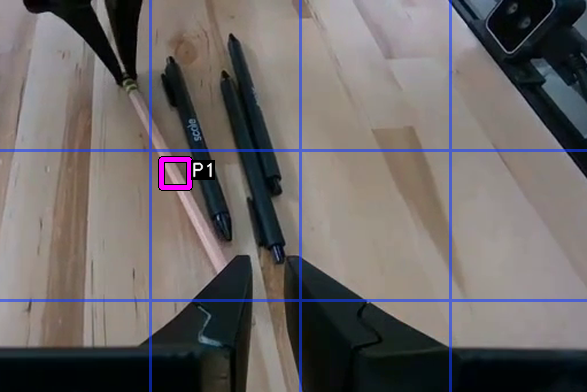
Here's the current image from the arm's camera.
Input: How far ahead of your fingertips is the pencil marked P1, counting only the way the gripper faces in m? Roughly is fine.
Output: 0.11 metres more.
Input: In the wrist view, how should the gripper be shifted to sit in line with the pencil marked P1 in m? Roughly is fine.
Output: Move the gripper 0.05 metres left and 0.00 metres up.
